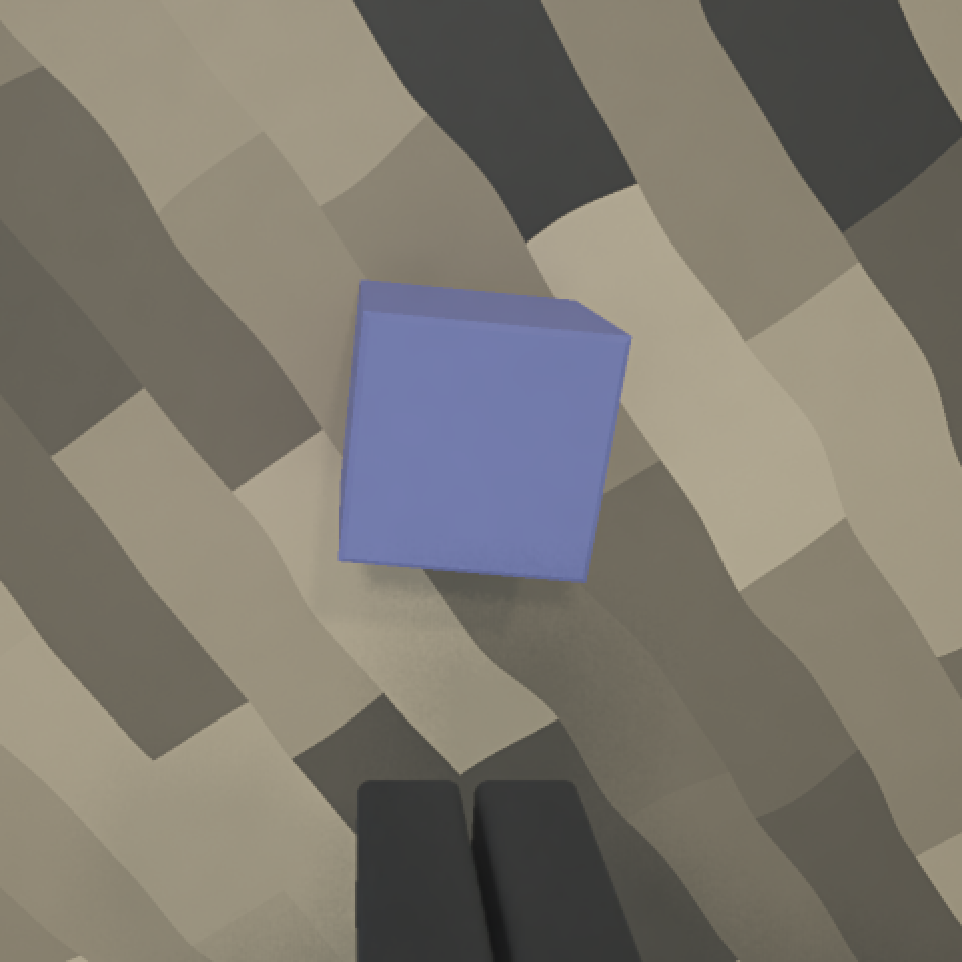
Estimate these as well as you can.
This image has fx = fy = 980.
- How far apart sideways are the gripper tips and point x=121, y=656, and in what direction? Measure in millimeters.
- 46 millimeters left
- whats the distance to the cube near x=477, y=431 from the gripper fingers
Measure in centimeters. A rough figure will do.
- 6 centimeters
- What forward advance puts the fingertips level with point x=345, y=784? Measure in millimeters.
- 90 millimeters
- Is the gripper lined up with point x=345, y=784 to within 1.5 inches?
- no
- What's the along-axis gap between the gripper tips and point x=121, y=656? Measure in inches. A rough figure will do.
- 4 inches
